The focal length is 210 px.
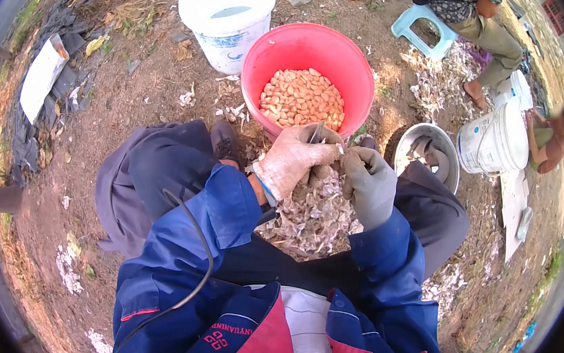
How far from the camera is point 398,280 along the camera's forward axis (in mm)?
290

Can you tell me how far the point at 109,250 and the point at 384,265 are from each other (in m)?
1.032

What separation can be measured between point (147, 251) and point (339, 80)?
0.637 metres

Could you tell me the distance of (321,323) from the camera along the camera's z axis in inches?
10.33

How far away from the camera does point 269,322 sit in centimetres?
20.1

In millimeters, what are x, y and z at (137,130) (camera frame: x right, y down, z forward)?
(-586, -174, 692)

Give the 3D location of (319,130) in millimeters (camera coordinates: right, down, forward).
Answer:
(57, -69, 308)

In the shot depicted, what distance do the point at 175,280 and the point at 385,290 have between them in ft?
1.082

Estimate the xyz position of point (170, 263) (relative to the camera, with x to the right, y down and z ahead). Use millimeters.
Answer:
(-154, 125, 248)

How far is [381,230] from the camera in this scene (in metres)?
0.290

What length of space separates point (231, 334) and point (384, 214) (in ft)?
0.857

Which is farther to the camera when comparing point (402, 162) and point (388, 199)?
point (402, 162)

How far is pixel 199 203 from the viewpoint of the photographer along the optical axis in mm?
307

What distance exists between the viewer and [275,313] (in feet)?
0.721

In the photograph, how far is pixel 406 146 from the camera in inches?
29.99

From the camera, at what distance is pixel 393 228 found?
0.949 feet

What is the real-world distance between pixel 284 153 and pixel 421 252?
30.4 cm

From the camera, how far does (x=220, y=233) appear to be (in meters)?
0.303

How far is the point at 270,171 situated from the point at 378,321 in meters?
0.325

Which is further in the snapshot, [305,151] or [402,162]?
[402,162]
